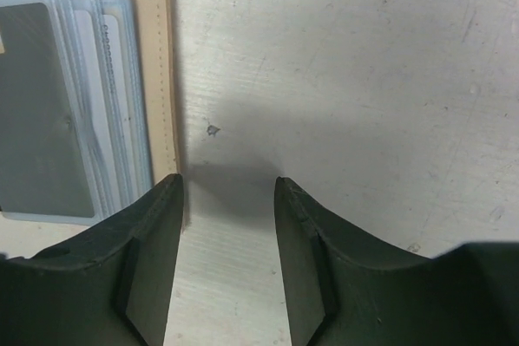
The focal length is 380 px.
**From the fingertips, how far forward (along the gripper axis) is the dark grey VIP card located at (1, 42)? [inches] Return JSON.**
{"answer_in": 1.5}

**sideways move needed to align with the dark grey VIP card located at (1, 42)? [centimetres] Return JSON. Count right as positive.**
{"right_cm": -8.6}

